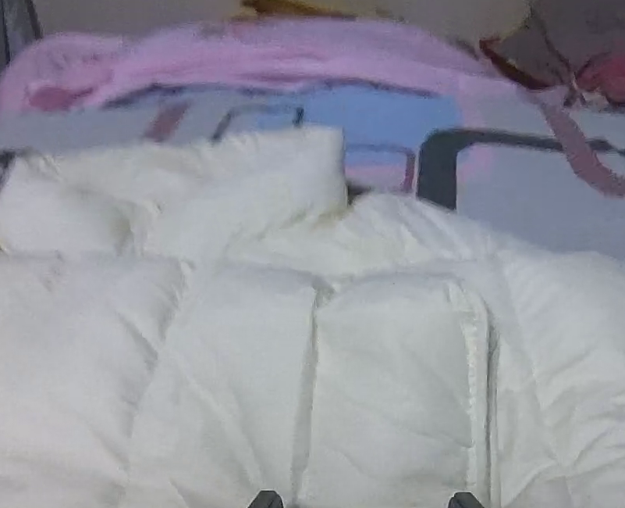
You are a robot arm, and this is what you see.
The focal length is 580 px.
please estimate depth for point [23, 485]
The depth is 152mm.
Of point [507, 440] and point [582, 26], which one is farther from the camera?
It's point [582, 26].
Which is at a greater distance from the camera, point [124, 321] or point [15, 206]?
It would be point [15, 206].
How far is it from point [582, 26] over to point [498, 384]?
It comes to 1355mm.
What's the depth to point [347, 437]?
I'd estimate 157mm.
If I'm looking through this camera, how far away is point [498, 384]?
The depth is 178mm.
